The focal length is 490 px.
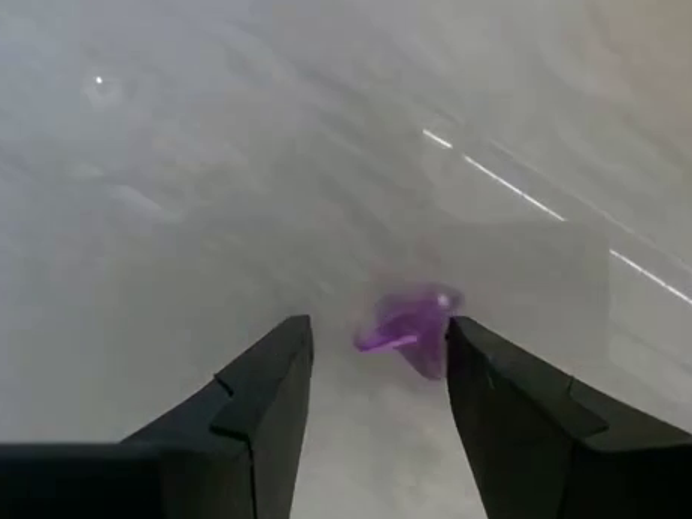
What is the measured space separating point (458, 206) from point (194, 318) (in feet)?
0.205

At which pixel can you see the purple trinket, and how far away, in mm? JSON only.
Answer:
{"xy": [406, 327], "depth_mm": 107}

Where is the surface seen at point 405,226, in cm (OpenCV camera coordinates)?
(1.3, -0.7, 10.5)

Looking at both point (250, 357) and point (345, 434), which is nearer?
point (250, 357)

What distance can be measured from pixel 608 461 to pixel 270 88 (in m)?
0.086

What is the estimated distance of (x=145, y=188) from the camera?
0.339ft

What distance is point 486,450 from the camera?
0.279ft

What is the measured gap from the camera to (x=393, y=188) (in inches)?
4.07

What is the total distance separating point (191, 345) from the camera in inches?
4.31

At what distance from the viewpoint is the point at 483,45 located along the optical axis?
98mm

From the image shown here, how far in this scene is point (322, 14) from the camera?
0.098 metres

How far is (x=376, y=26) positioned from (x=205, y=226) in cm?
5.4

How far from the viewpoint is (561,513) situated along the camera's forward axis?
0.210 feet

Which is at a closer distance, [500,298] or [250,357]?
[250,357]

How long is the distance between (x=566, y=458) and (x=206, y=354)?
7.6 cm

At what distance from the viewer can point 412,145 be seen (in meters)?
0.102

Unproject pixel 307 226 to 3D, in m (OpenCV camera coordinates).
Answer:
(-0.008, -0.007, 0.105)
